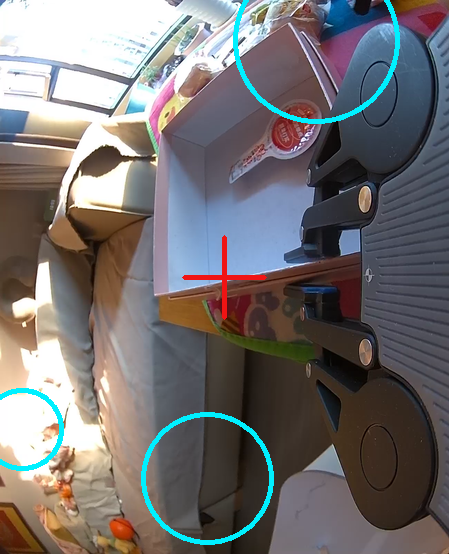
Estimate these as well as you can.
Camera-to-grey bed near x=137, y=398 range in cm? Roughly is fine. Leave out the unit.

64

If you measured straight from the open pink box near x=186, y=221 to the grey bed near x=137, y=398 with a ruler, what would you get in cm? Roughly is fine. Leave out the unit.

59

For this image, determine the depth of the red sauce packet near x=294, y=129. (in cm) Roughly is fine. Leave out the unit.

18

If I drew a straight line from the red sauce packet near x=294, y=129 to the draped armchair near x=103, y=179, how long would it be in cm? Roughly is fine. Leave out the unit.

54

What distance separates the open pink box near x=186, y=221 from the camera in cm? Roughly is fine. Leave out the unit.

27

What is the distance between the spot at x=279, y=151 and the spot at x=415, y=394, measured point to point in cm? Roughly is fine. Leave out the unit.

20

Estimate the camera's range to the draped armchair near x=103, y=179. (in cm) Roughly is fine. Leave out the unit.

56

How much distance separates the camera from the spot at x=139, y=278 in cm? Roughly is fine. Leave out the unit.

65

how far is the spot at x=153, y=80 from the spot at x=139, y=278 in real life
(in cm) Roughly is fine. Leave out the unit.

225

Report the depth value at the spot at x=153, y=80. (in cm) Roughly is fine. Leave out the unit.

186

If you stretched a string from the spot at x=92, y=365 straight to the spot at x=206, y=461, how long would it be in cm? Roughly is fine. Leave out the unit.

67

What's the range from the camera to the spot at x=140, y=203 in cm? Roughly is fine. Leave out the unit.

63

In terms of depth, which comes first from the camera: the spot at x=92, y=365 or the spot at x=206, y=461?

spot at x=206, y=461

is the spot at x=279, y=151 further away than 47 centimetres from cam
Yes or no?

No.

